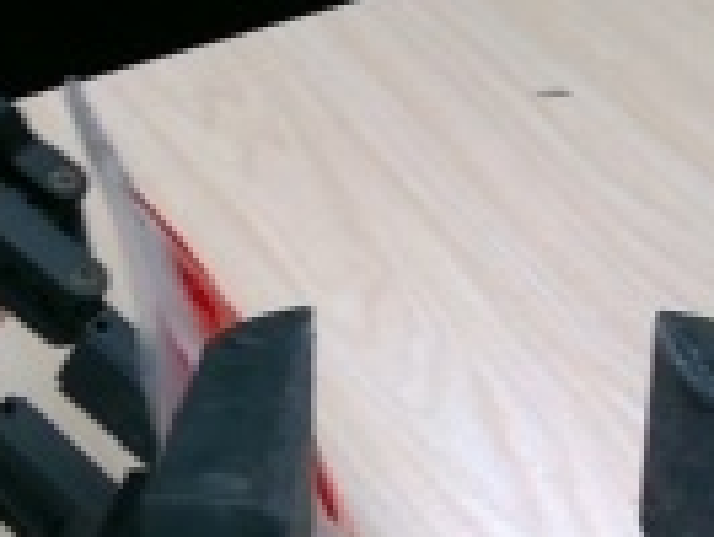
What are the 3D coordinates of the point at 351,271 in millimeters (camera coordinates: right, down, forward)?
(-2, 1, 438)

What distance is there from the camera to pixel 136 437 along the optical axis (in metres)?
0.225

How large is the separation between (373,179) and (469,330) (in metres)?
0.092

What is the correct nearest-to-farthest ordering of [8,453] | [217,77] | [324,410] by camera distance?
[8,453]
[324,410]
[217,77]

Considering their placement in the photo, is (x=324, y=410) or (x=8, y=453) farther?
(x=324, y=410)

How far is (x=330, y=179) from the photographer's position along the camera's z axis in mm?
478

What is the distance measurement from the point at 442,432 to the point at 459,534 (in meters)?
0.040

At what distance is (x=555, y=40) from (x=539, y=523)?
0.901ft

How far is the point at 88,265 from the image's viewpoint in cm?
22.4

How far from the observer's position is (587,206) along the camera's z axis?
466 mm

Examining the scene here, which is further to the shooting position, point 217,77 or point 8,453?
point 217,77

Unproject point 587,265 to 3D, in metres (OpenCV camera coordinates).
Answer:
(0.088, -0.001, 0.441)

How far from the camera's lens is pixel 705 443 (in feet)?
0.289

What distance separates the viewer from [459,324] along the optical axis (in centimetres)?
41.8

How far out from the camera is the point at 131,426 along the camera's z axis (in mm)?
225

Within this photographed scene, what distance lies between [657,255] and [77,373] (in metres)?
0.280

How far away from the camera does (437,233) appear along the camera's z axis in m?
0.453

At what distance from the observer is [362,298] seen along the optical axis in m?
0.428

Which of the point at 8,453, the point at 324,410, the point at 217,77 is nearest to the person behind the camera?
the point at 8,453

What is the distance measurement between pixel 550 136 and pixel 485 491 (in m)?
0.189

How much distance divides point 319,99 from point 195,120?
2.16 inches

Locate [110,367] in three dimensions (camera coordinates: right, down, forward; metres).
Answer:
(-0.046, 0.019, 0.221)
